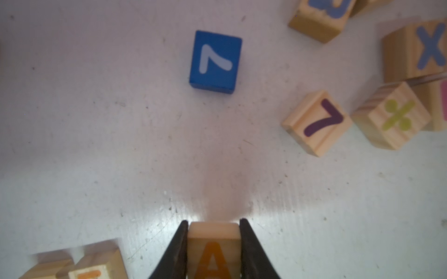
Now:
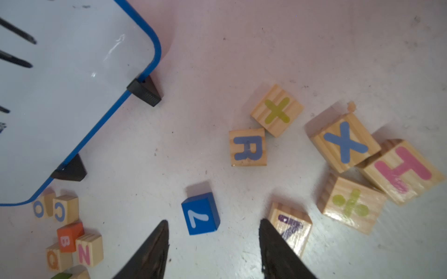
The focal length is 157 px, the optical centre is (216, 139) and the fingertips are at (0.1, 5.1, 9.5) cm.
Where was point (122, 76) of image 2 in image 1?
out of view
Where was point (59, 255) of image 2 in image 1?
out of view
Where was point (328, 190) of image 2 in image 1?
[379, 97]
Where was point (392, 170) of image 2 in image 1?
out of view
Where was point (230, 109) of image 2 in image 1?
out of view
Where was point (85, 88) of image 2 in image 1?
out of view
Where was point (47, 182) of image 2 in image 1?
out of view
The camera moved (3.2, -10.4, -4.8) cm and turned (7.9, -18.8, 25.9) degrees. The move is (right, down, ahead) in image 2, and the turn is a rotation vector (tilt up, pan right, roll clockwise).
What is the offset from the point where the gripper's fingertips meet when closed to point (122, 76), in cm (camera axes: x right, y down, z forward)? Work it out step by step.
In image 1: out of view, so can't triangulate
Estimated depth ≈ 14.7 cm
Right of the camera ≈ -8.9 cm
Down from the camera ≈ -5.5 cm
Offset = (right, down, depth) - fingertips = (-8.9, -5.5, 14.7) - (0.1, 5.1, 9.5) = (-9.0, -10.6, 5.2) cm
Between the fingers? no
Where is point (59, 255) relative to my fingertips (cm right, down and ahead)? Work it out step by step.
In image 1: out of view, so can't triangulate
Estimated depth ≈ 21.5 cm
Right of the camera ≈ -21.6 cm
Down from the camera ≈ 14.9 cm
Offset = (right, down, depth) - fingertips = (-21.6, 14.9, 21.5) - (0.1, 5.1, 9.5) = (-21.7, 9.8, 12.0) cm
Between the fingers? no
